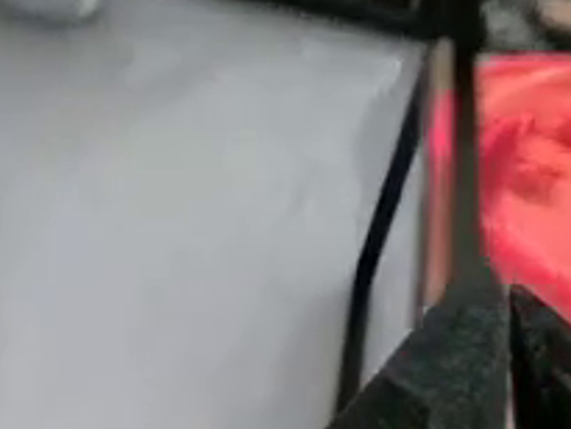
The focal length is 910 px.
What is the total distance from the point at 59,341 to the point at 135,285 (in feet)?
0.154

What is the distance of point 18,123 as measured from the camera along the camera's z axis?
51.1 centimetres

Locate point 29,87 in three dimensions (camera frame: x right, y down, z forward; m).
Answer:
(-0.145, -0.074, 0.539)

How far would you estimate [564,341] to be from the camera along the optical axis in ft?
0.270

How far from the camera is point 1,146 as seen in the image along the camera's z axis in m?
0.494

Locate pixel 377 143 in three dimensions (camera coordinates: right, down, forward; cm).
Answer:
(5.9, -4.5, 56.5)

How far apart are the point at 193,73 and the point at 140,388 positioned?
0.254 metres

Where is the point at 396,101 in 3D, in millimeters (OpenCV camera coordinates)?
(77, -77, 609)

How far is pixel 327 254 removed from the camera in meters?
0.474

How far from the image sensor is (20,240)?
1.448 ft

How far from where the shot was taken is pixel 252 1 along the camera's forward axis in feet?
2.233

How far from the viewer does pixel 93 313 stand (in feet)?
1.365

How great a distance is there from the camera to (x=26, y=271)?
42.8 centimetres

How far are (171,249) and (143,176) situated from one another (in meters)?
0.057

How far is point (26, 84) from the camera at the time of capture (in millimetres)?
541

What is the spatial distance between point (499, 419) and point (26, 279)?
37.7cm

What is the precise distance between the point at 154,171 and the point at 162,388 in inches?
5.82

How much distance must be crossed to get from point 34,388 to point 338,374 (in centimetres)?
12.7

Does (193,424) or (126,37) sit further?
(126,37)
